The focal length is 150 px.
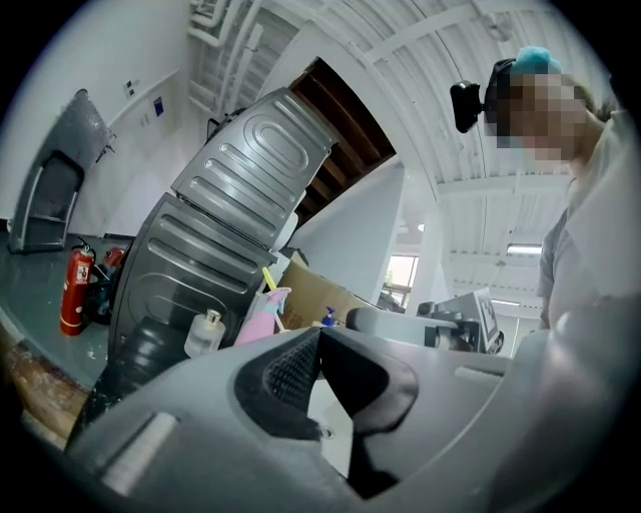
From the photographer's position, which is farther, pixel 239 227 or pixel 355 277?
pixel 355 277

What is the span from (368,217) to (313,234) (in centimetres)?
88.4

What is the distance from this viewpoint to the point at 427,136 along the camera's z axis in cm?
117.7

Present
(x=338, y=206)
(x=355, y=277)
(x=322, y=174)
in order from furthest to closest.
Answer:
1. (x=338, y=206)
2. (x=322, y=174)
3. (x=355, y=277)

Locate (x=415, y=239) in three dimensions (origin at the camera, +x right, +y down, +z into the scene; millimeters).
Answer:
(1868, -269, 2642)

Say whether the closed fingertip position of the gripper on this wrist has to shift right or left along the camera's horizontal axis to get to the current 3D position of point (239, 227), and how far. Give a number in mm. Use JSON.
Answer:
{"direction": "left", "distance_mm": 328}

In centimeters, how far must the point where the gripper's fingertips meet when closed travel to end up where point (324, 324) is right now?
37.4

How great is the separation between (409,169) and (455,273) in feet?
12.093

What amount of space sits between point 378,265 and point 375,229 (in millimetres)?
386

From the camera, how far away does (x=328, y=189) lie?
1.953 m

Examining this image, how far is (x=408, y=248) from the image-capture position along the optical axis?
2812mm

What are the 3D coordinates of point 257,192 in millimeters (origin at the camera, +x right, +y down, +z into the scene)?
(-263, -264, 602)

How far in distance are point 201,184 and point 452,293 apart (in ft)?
22.688

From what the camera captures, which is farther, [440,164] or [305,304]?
[440,164]

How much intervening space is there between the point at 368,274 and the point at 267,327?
1056 millimetres

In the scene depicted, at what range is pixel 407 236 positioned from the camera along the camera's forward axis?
2.685m

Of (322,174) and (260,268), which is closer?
(260,268)

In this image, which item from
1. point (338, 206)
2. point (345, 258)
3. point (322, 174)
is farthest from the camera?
point (338, 206)

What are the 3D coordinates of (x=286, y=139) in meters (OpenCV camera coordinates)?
(-0.162, -0.579, 0.652)

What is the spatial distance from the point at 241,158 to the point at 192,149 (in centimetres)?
307.5

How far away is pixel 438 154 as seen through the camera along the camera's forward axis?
1.289 m

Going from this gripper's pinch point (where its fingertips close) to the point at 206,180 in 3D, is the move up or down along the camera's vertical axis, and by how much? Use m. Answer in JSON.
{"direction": "up", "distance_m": 0.333}

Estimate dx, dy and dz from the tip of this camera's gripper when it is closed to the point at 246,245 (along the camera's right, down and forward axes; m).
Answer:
(-0.306, -0.086, 0.481)

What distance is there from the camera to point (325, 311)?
588 mm

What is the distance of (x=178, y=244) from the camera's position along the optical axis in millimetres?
430

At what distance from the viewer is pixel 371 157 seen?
1.576m

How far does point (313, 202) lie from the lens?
212.3cm
